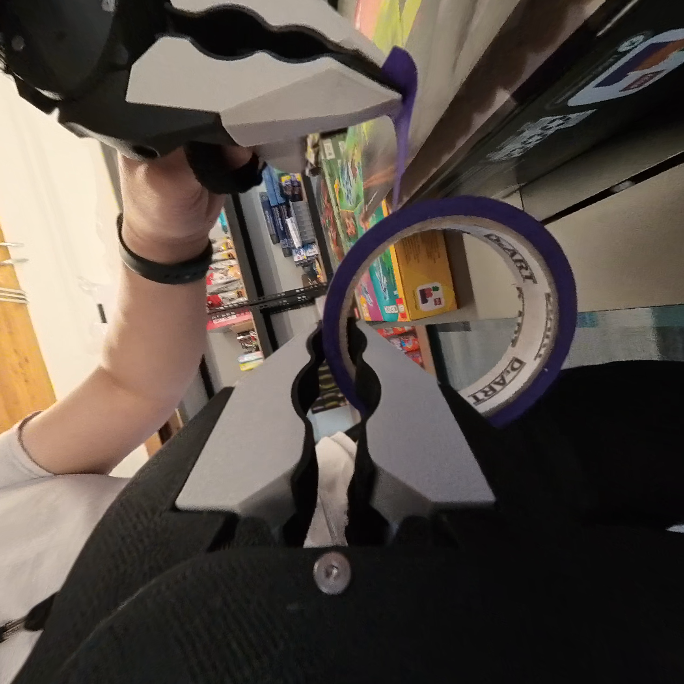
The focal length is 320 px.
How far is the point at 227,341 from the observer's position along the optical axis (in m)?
2.622

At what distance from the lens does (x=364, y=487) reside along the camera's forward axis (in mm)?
76

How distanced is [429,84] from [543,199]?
143 mm

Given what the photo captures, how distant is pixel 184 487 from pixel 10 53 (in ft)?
0.602

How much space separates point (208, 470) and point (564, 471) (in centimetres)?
37.7

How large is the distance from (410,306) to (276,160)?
0.240 m

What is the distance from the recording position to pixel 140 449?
2.396m

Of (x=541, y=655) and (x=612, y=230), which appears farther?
(x=612, y=230)

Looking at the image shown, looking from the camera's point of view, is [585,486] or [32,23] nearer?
[32,23]

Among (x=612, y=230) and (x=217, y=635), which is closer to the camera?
(x=217, y=635)

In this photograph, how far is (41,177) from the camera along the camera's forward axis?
2.405 metres

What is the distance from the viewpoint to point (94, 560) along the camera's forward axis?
54 mm

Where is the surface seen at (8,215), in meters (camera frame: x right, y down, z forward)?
(-2.518, -0.950, 2.393)

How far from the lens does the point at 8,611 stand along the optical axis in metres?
0.216

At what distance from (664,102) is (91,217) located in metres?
3.210

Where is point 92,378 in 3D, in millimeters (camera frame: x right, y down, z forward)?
(-265, 40, 332)

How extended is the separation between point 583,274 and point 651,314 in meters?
0.893

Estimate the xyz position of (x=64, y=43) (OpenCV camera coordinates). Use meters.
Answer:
(-0.105, -0.113, 0.123)

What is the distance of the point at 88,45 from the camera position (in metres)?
0.121

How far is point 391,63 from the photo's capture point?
0.111 m

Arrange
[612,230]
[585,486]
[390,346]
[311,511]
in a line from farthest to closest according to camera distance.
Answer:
1. [585,486]
2. [311,511]
3. [612,230]
4. [390,346]

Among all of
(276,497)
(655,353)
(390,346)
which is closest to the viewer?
(276,497)

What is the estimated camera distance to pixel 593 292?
0.654ft
